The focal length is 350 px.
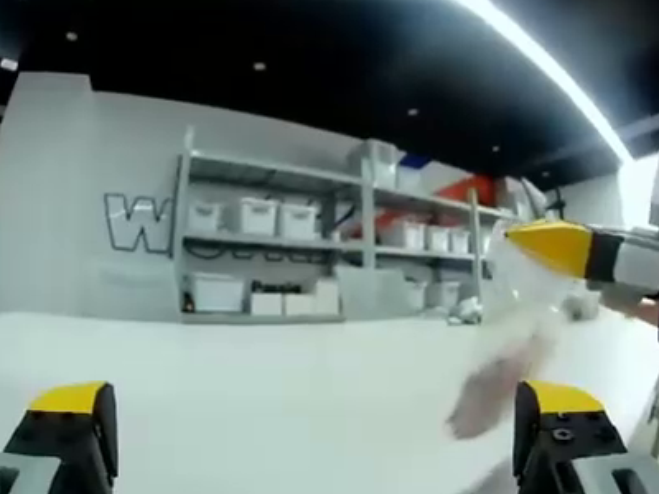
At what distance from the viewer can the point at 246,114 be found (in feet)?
10.26

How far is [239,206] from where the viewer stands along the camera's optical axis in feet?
7.79

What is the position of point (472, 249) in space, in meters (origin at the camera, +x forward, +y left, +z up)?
(3.434, -1.481, -0.034)

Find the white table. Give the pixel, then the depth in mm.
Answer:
(259, 400), 346 mm

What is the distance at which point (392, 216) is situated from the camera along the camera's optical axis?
372.9cm

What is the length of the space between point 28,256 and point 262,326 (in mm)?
2124

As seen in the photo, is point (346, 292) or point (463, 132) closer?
point (346, 292)

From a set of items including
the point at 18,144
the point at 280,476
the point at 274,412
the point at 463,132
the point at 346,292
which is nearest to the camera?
the point at 280,476

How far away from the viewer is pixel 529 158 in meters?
4.15

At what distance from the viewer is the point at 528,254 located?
0.558ft

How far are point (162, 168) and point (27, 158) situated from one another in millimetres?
1219

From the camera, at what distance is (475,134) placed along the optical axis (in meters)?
3.65

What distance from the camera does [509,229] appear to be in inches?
6.96

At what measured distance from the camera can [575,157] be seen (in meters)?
4.05

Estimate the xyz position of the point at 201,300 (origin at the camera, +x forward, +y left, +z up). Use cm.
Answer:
(241.6, 92.5, -39.5)

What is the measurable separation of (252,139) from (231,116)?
309 mm

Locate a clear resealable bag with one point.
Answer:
(486, 392)

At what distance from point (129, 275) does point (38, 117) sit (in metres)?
2.03

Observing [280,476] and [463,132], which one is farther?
[463,132]
